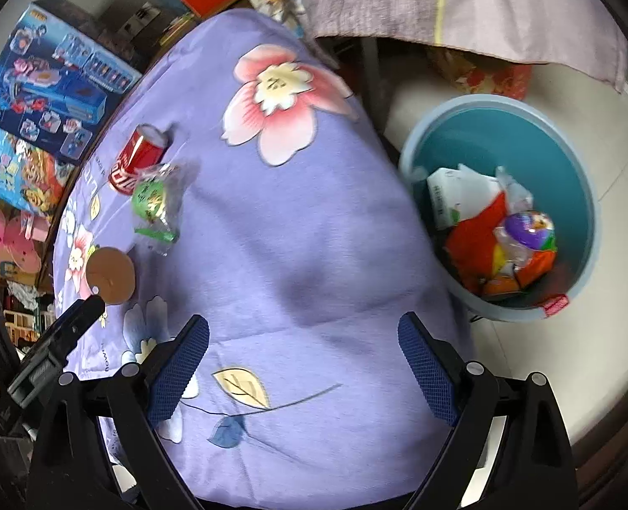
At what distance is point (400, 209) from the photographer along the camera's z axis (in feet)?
0.534

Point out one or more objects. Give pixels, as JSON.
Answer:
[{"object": "blue bin", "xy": [571, 156]}]

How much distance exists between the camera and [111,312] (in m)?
0.279

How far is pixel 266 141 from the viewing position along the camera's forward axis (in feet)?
0.673

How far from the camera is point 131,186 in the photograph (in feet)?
0.912

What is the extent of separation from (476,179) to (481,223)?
0.067 m

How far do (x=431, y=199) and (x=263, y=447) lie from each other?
320 millimetres

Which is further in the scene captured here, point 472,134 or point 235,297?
point 472,134

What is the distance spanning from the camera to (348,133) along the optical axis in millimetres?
170

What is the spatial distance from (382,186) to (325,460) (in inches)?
7.72

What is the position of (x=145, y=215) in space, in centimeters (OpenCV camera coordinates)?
(-17.7, -4.1, 22.5)

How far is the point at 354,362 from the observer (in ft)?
0.467

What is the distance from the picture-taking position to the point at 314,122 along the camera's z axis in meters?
0.178

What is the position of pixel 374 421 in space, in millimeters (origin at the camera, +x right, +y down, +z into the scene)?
(38, 103, 131)

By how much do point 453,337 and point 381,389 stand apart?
0.054m

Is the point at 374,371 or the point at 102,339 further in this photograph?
the point at 102,339

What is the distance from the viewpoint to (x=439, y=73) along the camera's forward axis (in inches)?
25.86

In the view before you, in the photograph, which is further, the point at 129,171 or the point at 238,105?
the point at 129,171
